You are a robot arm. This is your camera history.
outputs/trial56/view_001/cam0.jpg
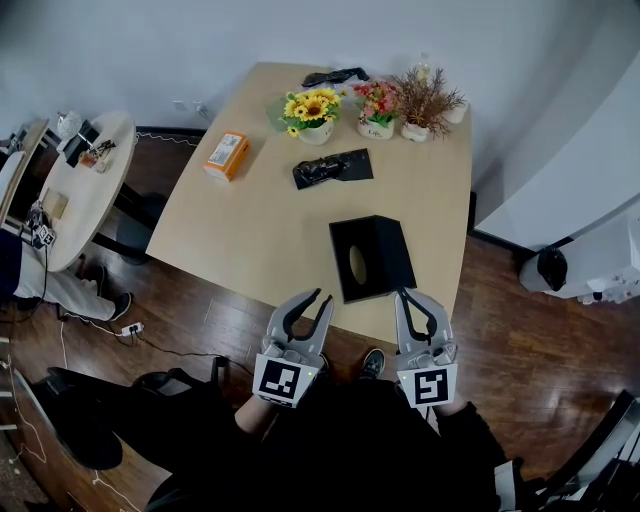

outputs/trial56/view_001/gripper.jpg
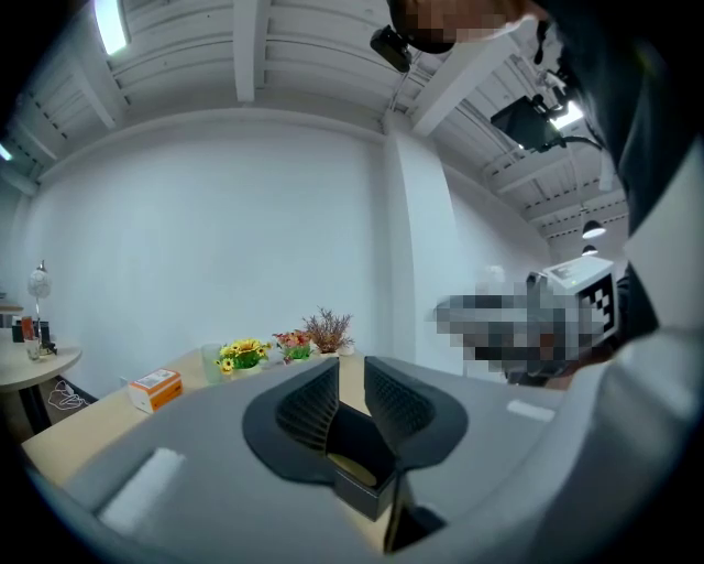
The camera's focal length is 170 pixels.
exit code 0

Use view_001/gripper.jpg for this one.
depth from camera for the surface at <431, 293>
97.1 cm.
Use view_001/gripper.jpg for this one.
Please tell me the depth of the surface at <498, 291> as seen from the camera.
103.8 cm.
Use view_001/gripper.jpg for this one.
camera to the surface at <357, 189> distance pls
121.0 cm.
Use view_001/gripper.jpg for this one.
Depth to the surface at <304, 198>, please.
106.7 cm.
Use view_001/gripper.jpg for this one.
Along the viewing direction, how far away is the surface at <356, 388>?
53.5 cm.
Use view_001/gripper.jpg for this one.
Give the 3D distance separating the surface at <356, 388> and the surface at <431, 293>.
71.7 cm.
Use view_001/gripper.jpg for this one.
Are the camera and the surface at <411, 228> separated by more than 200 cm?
Nope.
